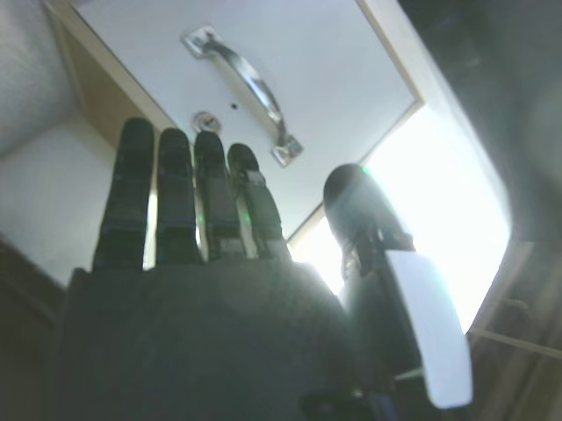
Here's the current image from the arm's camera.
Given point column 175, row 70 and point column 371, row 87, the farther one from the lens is point column 371, row 87.
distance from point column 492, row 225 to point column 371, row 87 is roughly 23 in
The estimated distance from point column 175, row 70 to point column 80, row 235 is 10 in.
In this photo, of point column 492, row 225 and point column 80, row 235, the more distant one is point column 492, row 225.
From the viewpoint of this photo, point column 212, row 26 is 10 in away.
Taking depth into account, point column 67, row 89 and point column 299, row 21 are 11 in apart.
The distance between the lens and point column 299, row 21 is 11 in.
